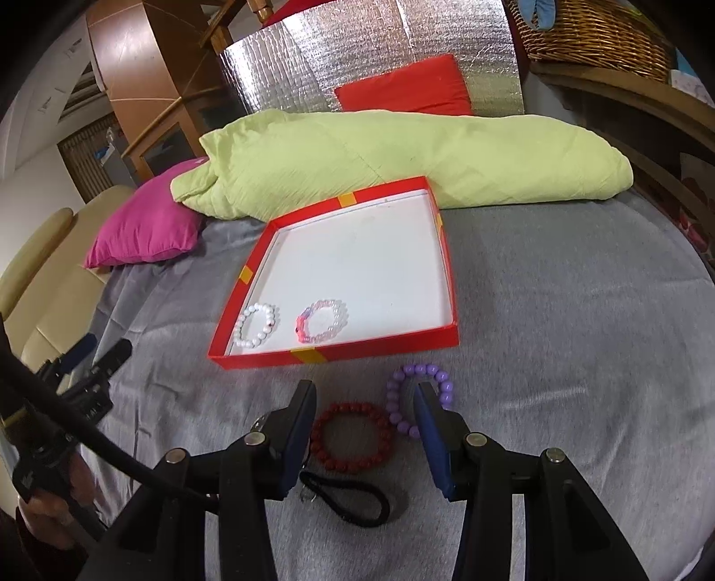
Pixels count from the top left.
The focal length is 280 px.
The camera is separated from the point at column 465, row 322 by 23 cm.
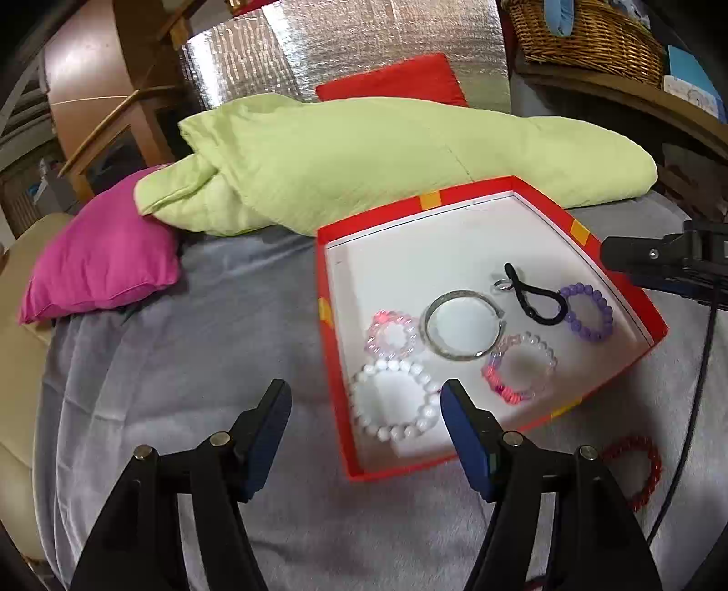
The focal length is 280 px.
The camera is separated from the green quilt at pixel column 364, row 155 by 28 cm.
